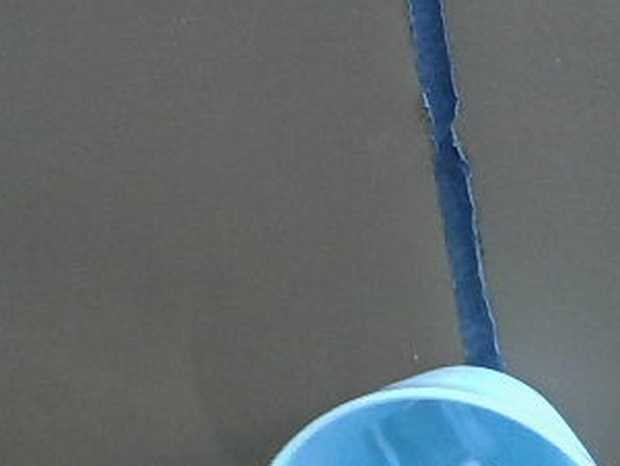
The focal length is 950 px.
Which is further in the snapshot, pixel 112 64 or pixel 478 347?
pixel 112 64

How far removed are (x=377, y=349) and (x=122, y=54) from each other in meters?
0.115

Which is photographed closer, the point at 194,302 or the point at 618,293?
the point at 618,293

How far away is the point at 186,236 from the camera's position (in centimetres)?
28.1

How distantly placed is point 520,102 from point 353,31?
0.050 m

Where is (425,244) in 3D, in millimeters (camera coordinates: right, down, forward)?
(32, 3, 263)

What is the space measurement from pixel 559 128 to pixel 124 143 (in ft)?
0.413

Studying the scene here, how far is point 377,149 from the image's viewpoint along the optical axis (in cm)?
26.5

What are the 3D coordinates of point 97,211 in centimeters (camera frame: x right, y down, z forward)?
(-6.4, -0.7, 28.7)

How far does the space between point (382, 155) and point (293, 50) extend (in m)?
0.040

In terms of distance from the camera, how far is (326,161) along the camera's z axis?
0.269 metres

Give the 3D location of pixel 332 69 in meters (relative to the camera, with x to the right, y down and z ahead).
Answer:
(0.006, -0.046, 0.267)

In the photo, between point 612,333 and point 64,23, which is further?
point 64,23

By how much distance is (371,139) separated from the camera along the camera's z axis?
265 millimetres

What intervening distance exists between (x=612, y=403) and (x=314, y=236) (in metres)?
0.090

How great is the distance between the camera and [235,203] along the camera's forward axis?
0.276 m

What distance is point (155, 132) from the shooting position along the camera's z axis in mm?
282

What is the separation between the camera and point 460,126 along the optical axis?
259 mm

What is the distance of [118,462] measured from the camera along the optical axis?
0.289m

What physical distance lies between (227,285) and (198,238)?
0.016 meters

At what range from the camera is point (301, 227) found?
272 mm
